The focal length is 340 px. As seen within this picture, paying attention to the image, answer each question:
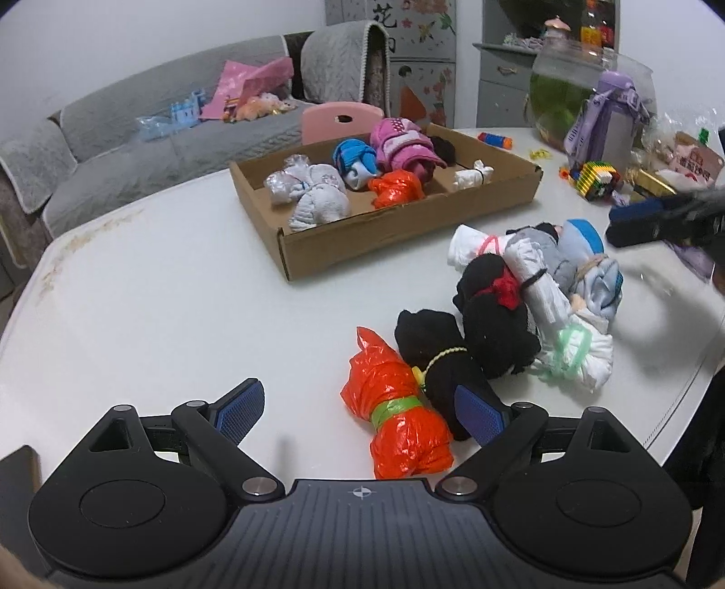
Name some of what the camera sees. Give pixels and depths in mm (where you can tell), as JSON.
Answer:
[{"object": "grey-and-white roll", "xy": [539, 277], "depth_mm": 186}, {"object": "glass jar", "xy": [567, 95]}, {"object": "white table", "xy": [159, 308], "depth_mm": 267}, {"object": "purple bottle", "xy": [607, 118], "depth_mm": 350}, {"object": "green tie", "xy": [580, 349]}, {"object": "shallow cardboard box", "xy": [385, 228], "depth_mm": 285}]

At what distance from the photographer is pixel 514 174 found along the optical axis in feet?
1.263

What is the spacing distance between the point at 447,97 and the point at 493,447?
1.776 meters

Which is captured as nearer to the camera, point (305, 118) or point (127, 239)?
point (127, 239)

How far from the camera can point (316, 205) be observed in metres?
0.293

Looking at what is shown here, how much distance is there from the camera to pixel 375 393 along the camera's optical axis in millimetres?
170

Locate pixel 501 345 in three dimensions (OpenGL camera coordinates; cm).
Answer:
(7.6, -2.0, -17.3)

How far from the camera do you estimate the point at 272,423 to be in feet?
0.622

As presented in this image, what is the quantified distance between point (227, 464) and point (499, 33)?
68.90 inches

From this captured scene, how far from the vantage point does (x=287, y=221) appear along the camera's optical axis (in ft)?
1.141

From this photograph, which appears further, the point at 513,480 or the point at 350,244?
the point at 350,244

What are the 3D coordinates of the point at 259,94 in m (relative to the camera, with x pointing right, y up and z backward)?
(-0.415, 0.869, -1.136)

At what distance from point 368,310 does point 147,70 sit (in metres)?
1.690

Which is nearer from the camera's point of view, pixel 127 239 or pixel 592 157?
pixel 127 239

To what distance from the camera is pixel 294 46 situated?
4.151 feet

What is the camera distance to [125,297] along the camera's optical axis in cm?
28.2

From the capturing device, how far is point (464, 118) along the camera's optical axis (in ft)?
4.786

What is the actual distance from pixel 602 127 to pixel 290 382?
1.797ft
